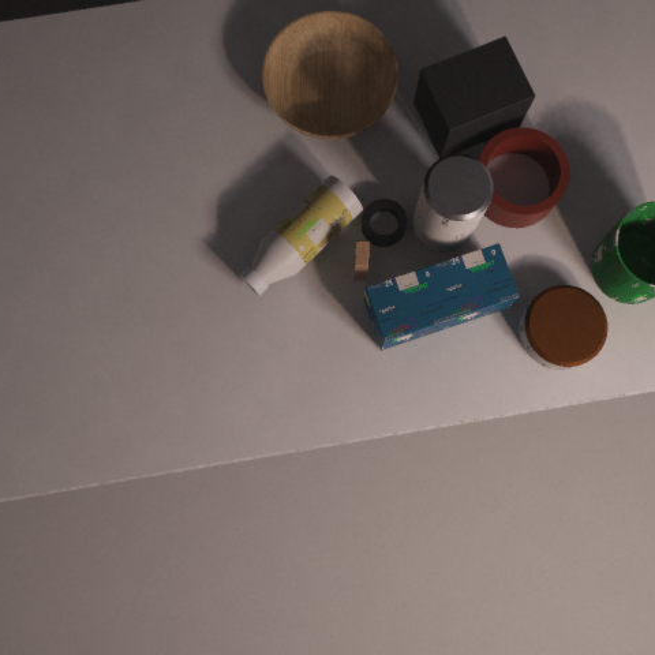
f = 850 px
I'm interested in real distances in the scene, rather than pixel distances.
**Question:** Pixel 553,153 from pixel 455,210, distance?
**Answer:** approx. 16.4 cm

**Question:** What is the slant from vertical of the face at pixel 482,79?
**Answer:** approx. 90 deg

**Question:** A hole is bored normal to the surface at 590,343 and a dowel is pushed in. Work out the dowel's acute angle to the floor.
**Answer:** approx. 89 deg

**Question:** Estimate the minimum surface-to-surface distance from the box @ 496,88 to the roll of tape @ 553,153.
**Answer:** approx. 1.2 cm

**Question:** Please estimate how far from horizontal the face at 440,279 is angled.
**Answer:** approx. 0 deg

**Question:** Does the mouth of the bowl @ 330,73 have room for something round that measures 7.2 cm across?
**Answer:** yes

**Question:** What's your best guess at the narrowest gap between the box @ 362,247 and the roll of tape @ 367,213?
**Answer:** approx. 1.6 cm

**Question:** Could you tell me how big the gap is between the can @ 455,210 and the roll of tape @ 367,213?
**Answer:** approx. 0.8 cm

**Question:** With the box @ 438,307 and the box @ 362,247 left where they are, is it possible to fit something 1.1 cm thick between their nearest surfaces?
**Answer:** yes

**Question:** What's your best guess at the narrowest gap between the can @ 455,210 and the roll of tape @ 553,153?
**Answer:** approx. 0.9 cm

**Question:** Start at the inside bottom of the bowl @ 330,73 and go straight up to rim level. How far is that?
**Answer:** approx. 3.2 cm

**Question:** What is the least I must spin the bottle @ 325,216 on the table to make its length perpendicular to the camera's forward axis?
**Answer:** approx. 45 deg

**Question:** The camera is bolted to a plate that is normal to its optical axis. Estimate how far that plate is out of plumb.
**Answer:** approx. 80 deg

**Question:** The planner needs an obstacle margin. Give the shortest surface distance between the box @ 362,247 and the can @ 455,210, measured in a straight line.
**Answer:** approx. 5.7 cm

